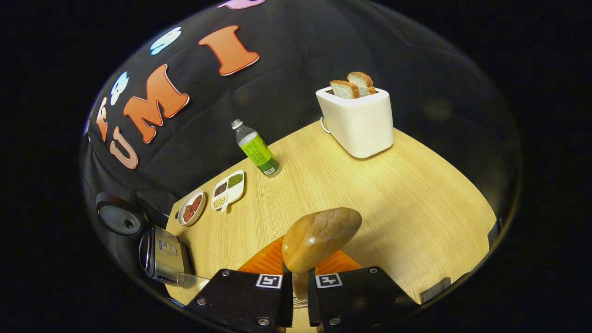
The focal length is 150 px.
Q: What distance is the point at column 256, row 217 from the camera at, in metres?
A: It's about 0.343 m away.
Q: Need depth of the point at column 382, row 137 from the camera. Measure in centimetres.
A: It's roughly 27.9 cm from the lens.
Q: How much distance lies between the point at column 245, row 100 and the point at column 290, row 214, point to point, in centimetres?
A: Estimated: 48.1 cm.
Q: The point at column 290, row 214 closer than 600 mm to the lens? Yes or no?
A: yes
